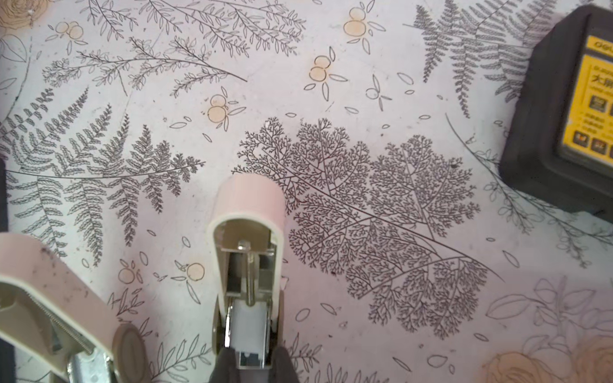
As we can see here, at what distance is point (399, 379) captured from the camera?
0.456 ft

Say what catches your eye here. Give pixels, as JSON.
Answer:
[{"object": "beige stapler", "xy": [246, 207]}]

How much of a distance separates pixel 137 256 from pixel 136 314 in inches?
1.00

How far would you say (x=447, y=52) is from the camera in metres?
0.189

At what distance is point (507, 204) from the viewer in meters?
0.167

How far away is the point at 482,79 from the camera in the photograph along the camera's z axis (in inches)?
7.33

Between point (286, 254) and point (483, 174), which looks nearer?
point (286, 254)

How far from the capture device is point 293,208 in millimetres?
153

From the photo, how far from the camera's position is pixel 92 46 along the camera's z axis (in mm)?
164

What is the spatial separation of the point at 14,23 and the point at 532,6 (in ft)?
1.036

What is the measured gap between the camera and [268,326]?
0.382 feet

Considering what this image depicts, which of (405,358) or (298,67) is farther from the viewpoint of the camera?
(298,67)

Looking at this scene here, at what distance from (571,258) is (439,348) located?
0.246 feet

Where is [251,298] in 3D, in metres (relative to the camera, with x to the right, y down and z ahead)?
(-0.022, 0.038, 0.114)

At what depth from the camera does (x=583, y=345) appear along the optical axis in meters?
0.153

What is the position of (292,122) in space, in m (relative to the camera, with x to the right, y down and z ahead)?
(-0.009, -0.035, 0.166)

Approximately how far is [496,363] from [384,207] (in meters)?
0.077

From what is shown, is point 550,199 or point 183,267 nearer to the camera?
point 183,267
